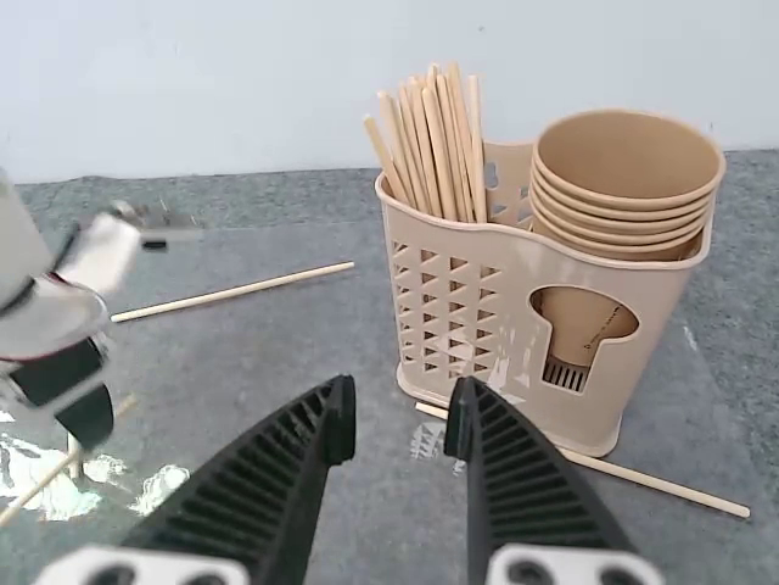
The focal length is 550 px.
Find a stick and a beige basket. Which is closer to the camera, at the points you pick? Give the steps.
Stick: at (231, 293), depth: about 43.4 cm
Beige basket: at (466, 279), depth: about 26.6 cm
Compare the depths: 26.6 < 43.4
Closer: beige basket
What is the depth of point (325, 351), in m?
0.393
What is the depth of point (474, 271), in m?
0.260
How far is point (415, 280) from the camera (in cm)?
28.4
